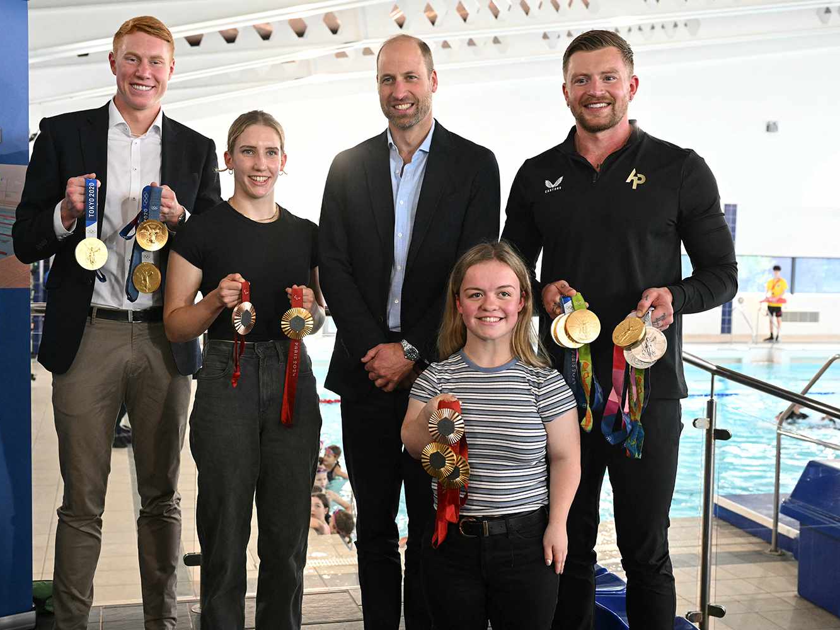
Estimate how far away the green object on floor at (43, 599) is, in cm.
301.0
